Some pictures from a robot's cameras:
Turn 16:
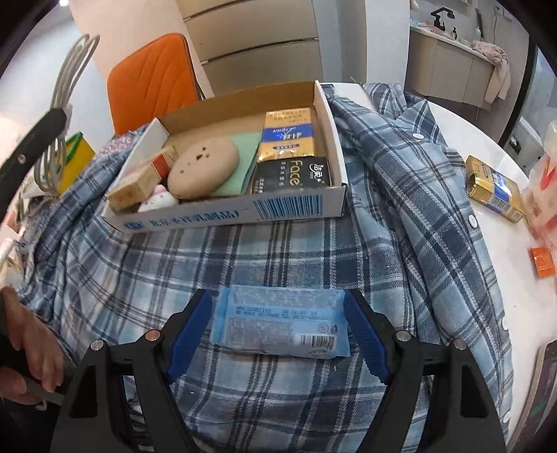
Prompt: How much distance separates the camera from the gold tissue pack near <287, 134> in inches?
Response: About 7.9 in.

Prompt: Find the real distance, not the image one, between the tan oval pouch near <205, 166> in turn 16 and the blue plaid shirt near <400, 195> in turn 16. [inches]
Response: About 6.7 in.

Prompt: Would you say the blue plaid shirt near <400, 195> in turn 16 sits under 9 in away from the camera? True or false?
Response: True.

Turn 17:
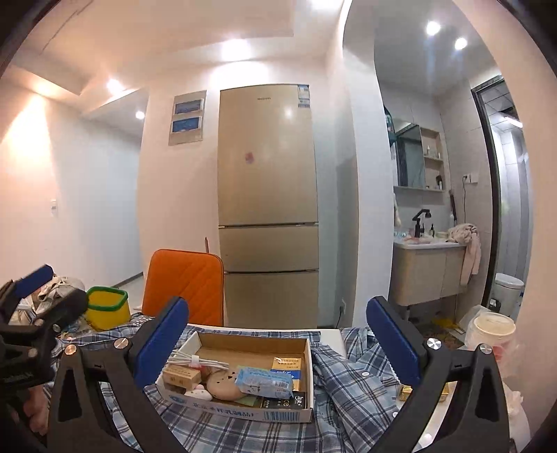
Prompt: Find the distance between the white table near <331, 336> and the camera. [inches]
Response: About 18.4 in.

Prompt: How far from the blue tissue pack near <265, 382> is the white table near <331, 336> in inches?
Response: About 10.3 in.

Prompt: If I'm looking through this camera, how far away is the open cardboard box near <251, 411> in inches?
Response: About 8.5 in.

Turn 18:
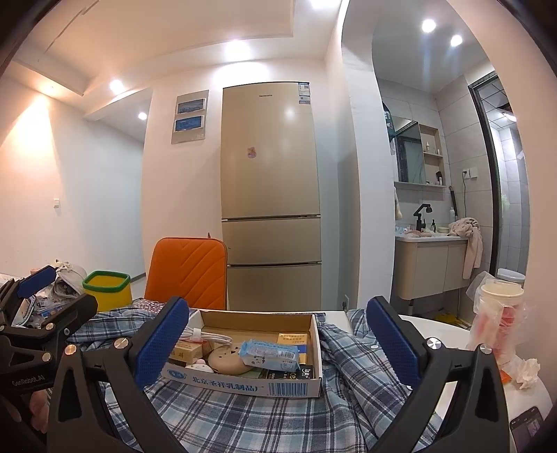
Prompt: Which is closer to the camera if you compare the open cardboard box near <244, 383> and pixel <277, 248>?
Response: The open cardboard box near <244, 383>.

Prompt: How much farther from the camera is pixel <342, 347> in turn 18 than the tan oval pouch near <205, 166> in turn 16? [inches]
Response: 4.2 in.

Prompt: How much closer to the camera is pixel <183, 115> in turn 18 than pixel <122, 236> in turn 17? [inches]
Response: 42.4 in.

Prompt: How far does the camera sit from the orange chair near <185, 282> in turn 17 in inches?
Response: About 24.7 in.

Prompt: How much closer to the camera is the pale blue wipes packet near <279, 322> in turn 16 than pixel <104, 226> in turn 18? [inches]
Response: 83.0 in.

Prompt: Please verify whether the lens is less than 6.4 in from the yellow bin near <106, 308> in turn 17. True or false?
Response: False.

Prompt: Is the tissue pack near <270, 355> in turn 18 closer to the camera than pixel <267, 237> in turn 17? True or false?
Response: True.

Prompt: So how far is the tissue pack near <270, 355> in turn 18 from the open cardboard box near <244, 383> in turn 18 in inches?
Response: About 2.1 in.

